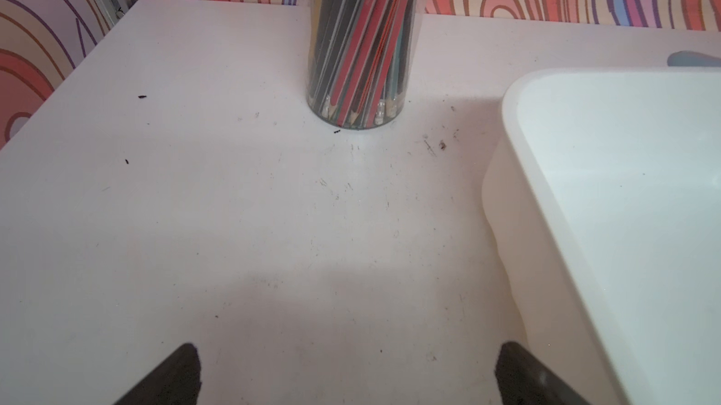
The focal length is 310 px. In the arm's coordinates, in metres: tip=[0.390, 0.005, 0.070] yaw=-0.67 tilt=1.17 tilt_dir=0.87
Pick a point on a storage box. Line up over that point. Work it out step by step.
Storage box: pixel (667, 212)
Where the gripper would land: (339, 393)
Error right in the picture ≈ 0.209 m
Error up in the picture ≈ 0.093 m
Picture right, in the arm's axes = (cos(yaw), sin(yaw)) = (cos(-0.67), sin(-0.67)) = (0.784, -0.621)
Picture up, in the arm's axes = (-sin(yaw), cos(yaw)) = (0.621, 0.784)
Move = error right × picture right + error up × picture up = 0.209 × (0.784, -0.621) + 0.093 × (0.621, 0.784) = (0.222, -0.057) m
Target = tip + move = (0.390, 0.005) + (0.222, -0.057) = (0.612, -0.052) m
Length of the move = √(0.222² + (-0.057)²) = 0.229 m
Lined up to begin with (within 0.02 m)? 0.229 ≥ 0.02, so no
